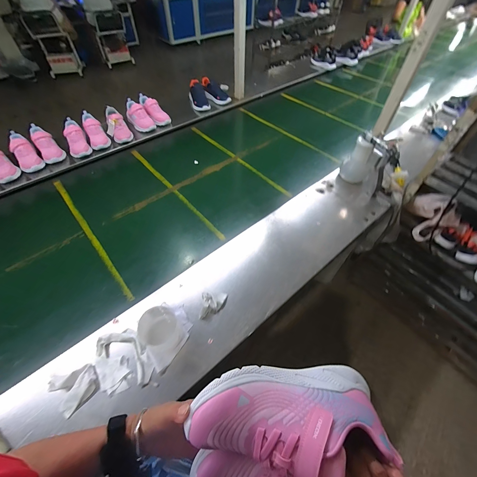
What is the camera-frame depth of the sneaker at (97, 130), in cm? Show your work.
Edges: (83, 110), (106, 148)
Real size across the view ≈ 20.1 cm
Size in pixels = √((106 - 83)² + (148 - 110)²) = 44 px
Focal length ≈ 240 px
Distance = focal length × real size / size in pixels = 240 × 20.1 / 44 = 109.6 cm
